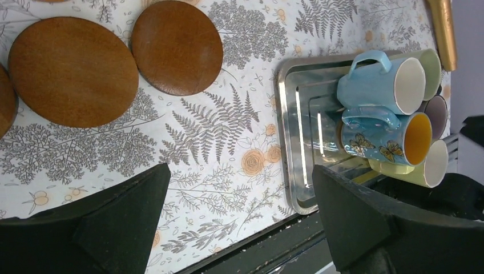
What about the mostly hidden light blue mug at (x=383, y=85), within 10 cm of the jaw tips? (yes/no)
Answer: No
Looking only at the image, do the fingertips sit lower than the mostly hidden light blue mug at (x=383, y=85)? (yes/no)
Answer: Yes
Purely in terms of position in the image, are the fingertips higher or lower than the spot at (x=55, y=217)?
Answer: Higher
